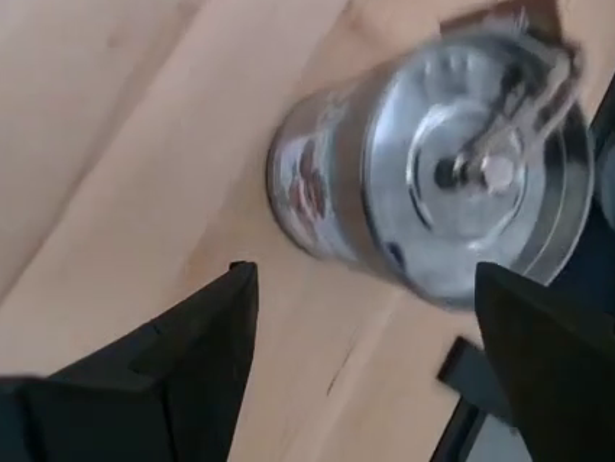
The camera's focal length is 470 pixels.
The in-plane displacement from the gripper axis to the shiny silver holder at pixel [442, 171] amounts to 2 centimetres to the right and 2 centimetres up.
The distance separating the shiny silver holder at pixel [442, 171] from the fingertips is 4 centimetres.
